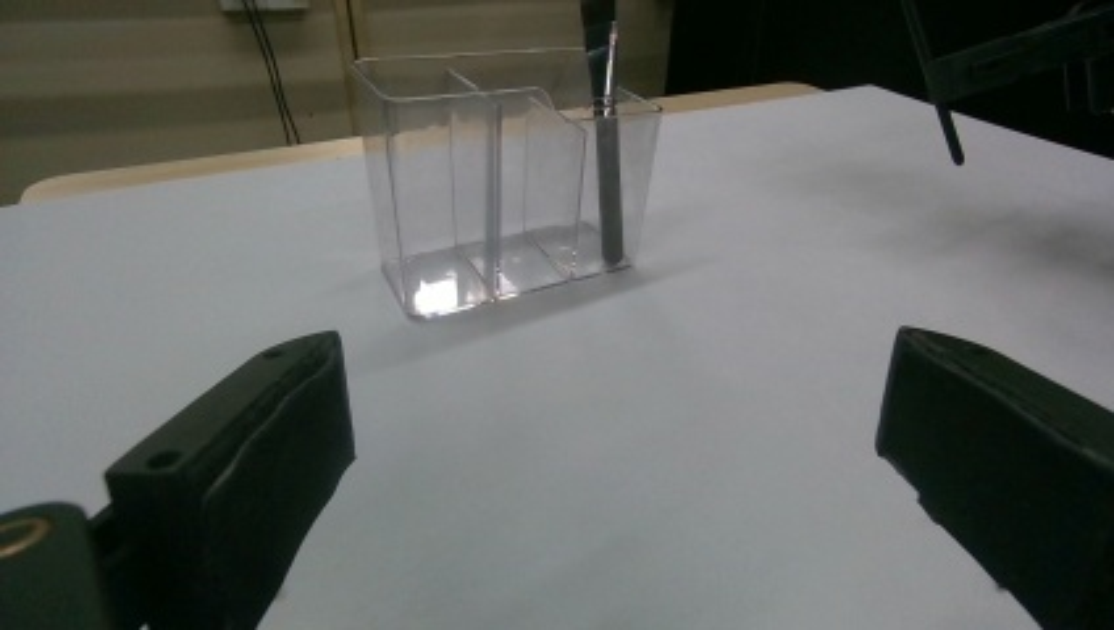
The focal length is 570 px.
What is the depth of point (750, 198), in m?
0.394
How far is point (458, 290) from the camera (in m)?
0.262
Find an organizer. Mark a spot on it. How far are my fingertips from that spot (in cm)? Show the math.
Where the fingertips would meet: pixel (606, 352), depth ≈ 11.4 cm
Organizer: pixel (476, 122), depth ≈ 22.0 cm
Forward = object depth - fingertip depth = 22.0 - 11.4 = 10.6 cm
Right of the fingertips ≈ -4.1 cm
Down from the fingertips ≈ -8.2 cm
Straight-line distance = √(forward² + right² + down²) = √(10.6² + (-4.1)² + (-8.2)²) = 14.0 cm
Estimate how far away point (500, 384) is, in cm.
23.5
